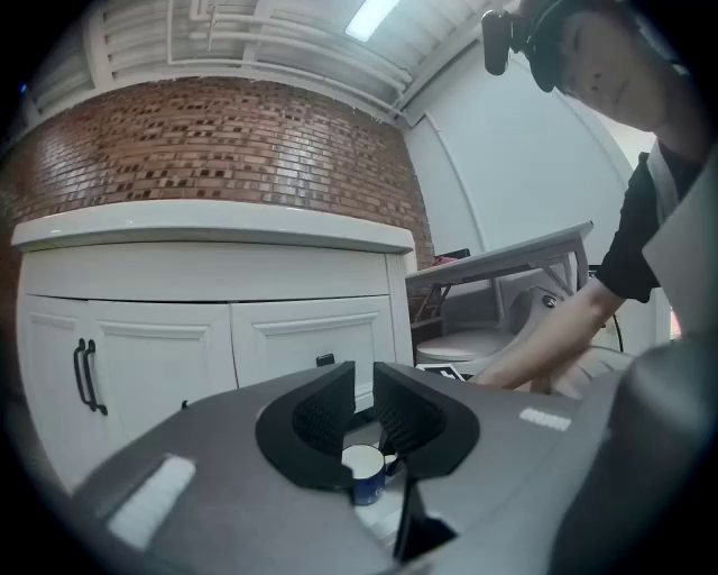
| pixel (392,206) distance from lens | 1156 mm |
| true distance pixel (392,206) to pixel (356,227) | 1003 mm |
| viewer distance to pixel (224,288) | 214 mm |
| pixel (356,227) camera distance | 304 mm |
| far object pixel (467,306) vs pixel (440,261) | pixel (467,306) |
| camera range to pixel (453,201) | 1170 mm |
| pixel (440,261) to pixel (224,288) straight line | 638 mm |
